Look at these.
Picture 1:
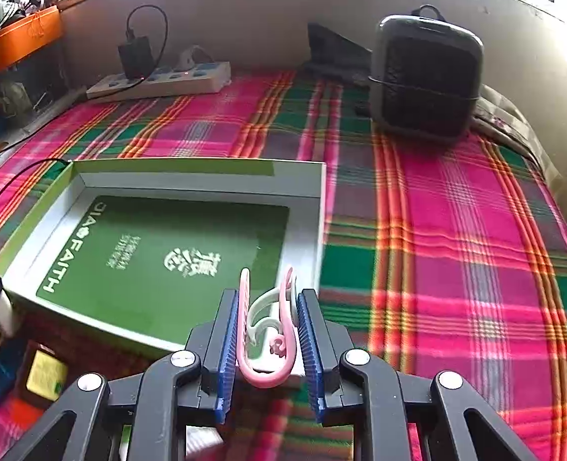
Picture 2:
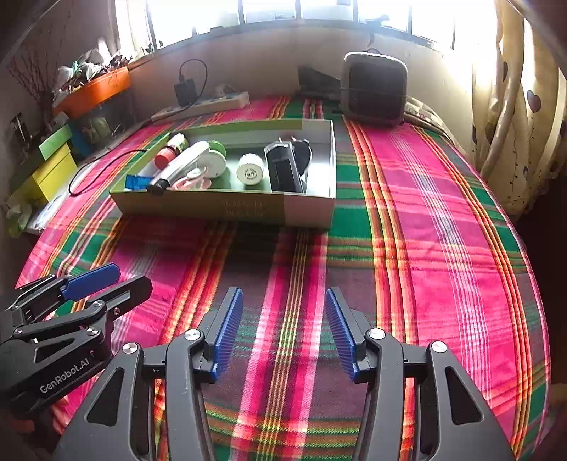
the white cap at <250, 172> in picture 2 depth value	21 centimetres
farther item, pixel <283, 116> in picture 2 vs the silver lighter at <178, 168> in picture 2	pixel <283, 116> in picture 2
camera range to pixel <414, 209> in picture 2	19 centimetres
